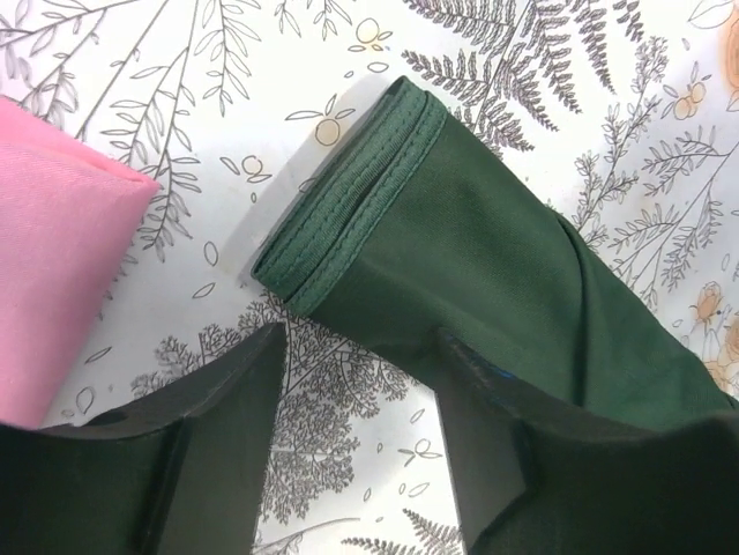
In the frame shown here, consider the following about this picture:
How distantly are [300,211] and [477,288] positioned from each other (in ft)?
0.209

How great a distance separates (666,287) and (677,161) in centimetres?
5.8

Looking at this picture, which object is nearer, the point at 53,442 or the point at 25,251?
the point at 53,442

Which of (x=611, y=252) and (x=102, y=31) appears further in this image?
(x=611, y=252)

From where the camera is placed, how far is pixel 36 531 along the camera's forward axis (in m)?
0.043

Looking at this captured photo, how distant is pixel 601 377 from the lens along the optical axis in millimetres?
173

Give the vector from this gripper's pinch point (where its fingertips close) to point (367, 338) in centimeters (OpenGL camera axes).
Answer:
(0.4, 0.0, 0.4)

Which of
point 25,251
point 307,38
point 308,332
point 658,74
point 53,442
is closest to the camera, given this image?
point 53,442

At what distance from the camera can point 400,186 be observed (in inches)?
5.20

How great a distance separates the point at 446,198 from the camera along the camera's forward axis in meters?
0.140

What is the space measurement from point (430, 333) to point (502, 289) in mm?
30

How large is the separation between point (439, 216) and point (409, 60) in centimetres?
5.4

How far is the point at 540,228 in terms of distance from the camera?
0.504 ft

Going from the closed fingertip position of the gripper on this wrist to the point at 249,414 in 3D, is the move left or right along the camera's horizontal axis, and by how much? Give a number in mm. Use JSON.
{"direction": "left", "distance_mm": 25}

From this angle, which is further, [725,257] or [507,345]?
[725,257]

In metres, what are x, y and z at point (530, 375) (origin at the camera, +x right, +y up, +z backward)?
(0.063, -0.034, -0.166)

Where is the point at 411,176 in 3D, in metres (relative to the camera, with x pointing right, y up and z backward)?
(0.015, 0.031, -0.133)

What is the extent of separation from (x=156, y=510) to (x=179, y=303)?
0.089m

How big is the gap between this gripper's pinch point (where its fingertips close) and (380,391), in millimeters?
35

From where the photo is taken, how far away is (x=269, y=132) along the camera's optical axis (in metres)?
0.139

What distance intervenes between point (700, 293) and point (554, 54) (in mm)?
144

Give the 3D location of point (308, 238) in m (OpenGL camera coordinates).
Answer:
(-0.015, 0.012, -0.128)

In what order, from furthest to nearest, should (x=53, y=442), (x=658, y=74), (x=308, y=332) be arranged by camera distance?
(x=658, y=74)
(x=308, y=332)
(x=53, y=442)

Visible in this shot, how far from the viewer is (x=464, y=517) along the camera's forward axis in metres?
0.106

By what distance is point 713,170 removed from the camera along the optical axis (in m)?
0.206

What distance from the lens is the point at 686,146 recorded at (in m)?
0.197

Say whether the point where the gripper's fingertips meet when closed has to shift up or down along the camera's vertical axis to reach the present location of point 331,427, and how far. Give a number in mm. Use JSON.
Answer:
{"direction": "down", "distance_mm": 37}
